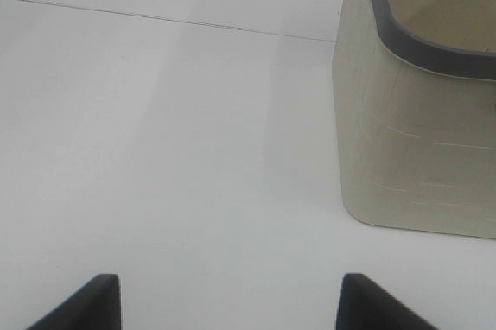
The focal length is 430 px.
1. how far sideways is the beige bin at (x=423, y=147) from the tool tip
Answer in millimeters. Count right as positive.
162
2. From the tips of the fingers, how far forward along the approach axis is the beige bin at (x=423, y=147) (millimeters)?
237
